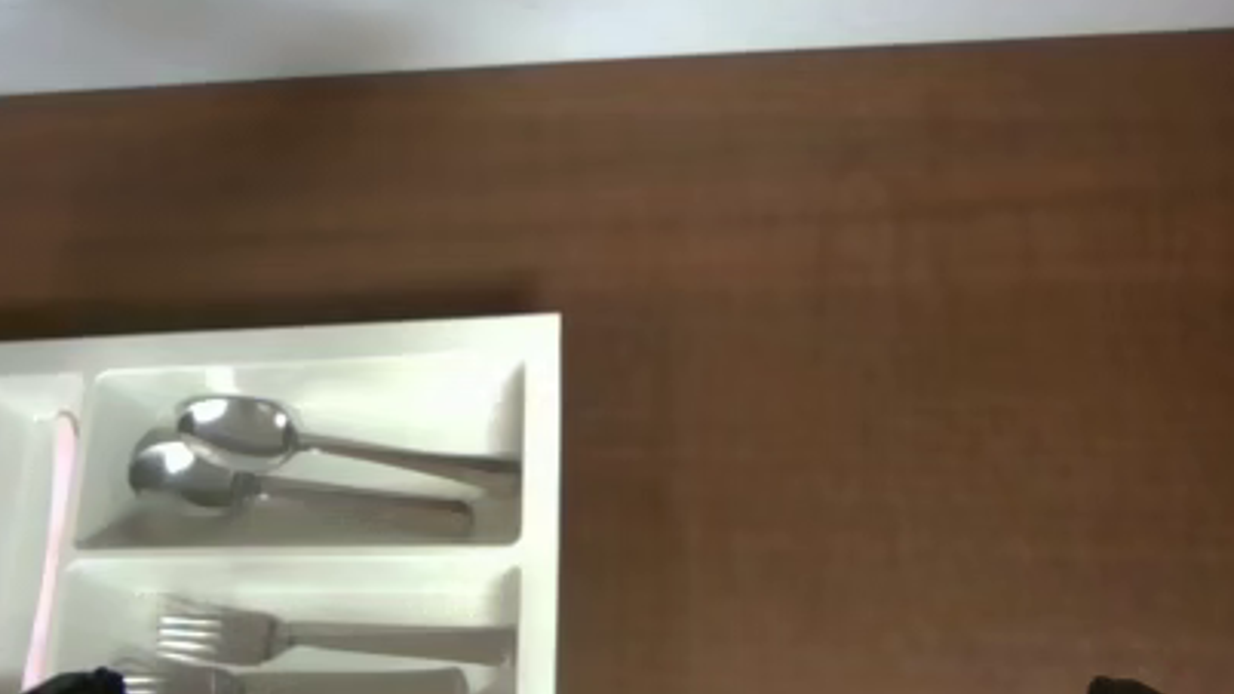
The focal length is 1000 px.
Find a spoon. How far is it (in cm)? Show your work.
Location: (213, 489)
Endpoints: (134, 457), (453, 536)
Size in pixels = √((453 - 134)² + (536 - 457)²) = 329 px
Physical size ≈ 18.1 cm
Depth = focal length × physical size / size in pixels = 1000 × 18.1 / 329 = 55.0 cm
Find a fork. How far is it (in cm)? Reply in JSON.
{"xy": [179, 692], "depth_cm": 51.8}
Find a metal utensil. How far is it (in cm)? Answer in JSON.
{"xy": [240, 431], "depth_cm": 54.2}
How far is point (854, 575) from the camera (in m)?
0.48
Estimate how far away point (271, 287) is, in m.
0.59
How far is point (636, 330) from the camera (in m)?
0.55
